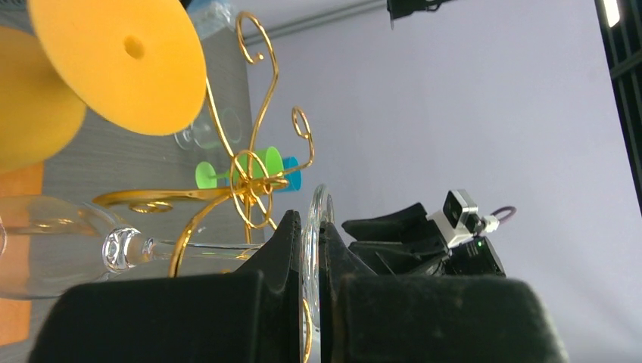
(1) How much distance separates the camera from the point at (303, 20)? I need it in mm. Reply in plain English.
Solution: Seen from the camera, the point at (303, 20) lies at a depth of 971 mm.
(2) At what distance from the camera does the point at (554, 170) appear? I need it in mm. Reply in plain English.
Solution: In camera coordinates, the point at (554, 170) has a depth of 791 mm.
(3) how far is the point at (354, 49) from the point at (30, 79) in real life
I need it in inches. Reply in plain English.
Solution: The distance from the point at (30, 79) to the point at (354, 49) is 34.8 in.
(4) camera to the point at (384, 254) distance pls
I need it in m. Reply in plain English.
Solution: The point at (384, 254) lies at roughly 0.423 m from the camera.
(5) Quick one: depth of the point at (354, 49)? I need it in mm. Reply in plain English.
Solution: From the viewpoint of this photo, the point at (354, 49) is 942 mm away.
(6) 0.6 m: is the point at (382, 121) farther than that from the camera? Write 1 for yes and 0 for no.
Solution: 1
